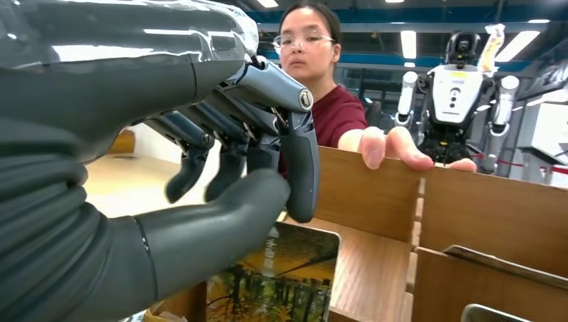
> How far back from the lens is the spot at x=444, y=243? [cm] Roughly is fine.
19 cm
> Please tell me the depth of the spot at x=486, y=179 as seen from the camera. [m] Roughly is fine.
0.18 m
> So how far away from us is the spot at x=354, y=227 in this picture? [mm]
221 mm
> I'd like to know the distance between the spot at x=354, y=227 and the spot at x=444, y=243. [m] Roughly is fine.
0.06 m
